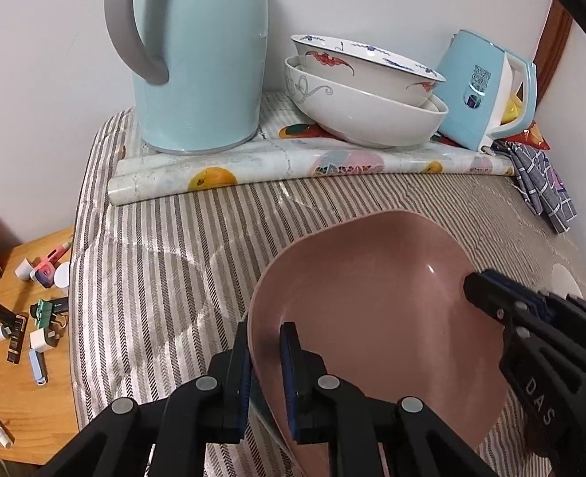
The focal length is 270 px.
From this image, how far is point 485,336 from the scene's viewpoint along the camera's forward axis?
125 mm

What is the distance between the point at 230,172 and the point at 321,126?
0.150m

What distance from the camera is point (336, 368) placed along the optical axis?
0.121 meters

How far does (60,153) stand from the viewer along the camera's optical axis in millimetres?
267

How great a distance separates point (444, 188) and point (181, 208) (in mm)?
294

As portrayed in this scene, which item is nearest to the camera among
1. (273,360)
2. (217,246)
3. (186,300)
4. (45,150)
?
(273,360)

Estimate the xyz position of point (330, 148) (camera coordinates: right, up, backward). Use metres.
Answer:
(0.036, 0.084, -0.246)

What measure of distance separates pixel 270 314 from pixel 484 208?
33.5 centimetres

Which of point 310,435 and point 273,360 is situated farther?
point 273,360

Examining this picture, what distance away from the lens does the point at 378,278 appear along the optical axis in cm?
14.6

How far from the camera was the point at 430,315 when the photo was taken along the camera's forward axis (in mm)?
143

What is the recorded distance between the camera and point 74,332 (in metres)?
0.128

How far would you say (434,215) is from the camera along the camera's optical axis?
26.1 cm

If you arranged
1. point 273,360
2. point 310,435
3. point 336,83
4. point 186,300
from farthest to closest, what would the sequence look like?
point 336,83, point 186,300, point 273,360, point 310,435

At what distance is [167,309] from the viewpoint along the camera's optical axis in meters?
0.154

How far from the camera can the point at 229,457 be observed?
0.364 ft

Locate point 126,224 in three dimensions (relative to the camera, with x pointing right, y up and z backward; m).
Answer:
(-0.127, 0.013, -0.181)

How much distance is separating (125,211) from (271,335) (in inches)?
6.28

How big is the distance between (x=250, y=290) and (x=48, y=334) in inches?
12.14

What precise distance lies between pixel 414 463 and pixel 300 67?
1.109 feet

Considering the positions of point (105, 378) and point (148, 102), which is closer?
point (105, 378)

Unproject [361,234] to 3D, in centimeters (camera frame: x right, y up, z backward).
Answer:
(3.6, 0.3, -14.0)

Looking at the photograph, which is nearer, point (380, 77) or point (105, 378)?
point (105, 378)
